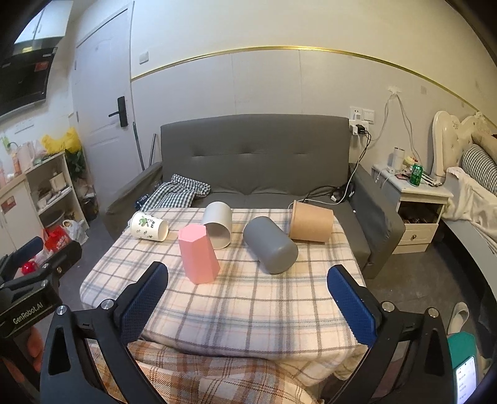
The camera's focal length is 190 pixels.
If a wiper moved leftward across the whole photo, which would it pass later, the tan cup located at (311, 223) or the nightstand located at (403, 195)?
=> the tan cup
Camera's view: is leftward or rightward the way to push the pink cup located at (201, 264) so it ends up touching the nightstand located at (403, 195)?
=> rightward
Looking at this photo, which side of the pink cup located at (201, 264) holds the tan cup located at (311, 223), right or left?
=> right
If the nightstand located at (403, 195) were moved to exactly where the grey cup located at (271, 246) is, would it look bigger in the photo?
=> yes
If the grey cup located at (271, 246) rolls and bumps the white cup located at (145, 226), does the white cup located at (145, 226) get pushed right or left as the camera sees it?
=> left
